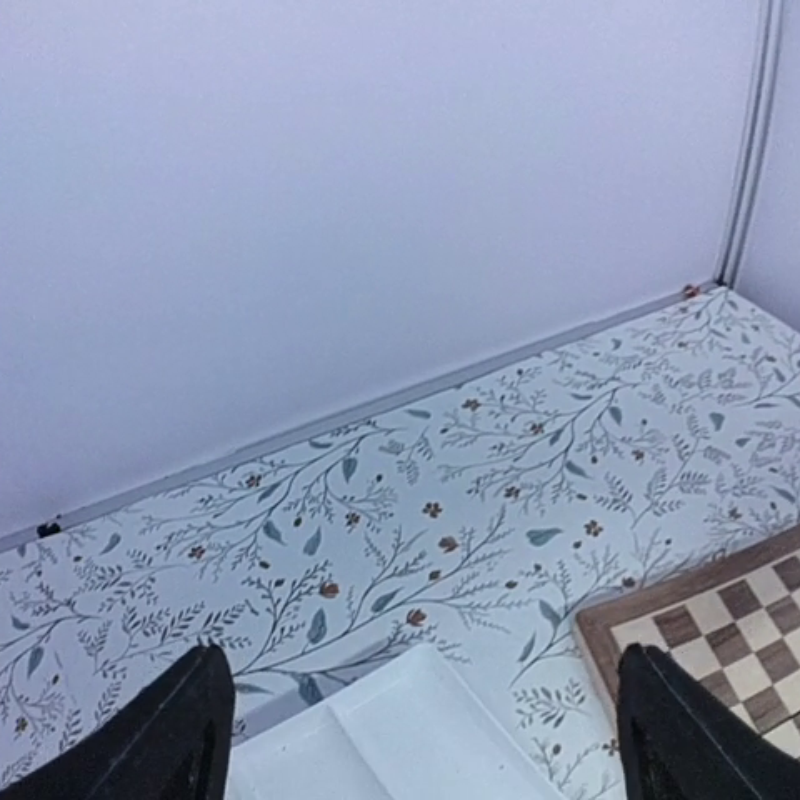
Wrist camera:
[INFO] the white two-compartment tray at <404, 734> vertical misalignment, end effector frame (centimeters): down by 26.5
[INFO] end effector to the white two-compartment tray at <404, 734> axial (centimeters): 14.2
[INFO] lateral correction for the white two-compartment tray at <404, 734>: left
